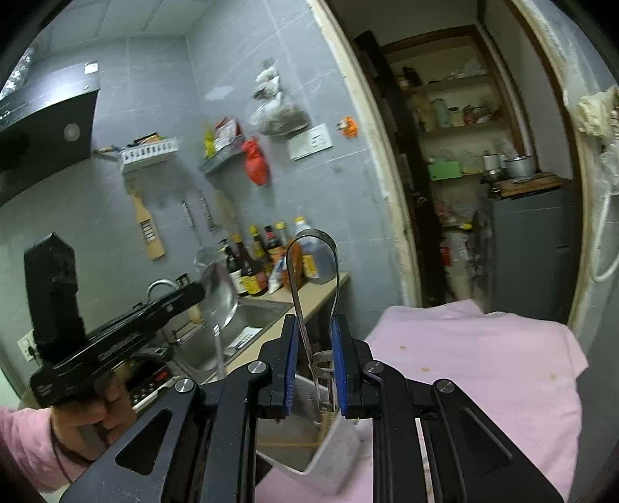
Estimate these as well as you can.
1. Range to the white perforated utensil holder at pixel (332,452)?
The depth of the white perforated utensil holder at pixel (332,452) is 0.215 m.
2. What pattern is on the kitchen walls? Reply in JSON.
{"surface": "kitchen walls", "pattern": "rectangular tile grid"}
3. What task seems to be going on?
handling kitchen utensils with grippers
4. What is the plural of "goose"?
geese
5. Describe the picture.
In a grey-tiled kitchen with a sink, bottles and a doorway to a shelved area, grippers handle metal utensils near a table covered in pink cloth.
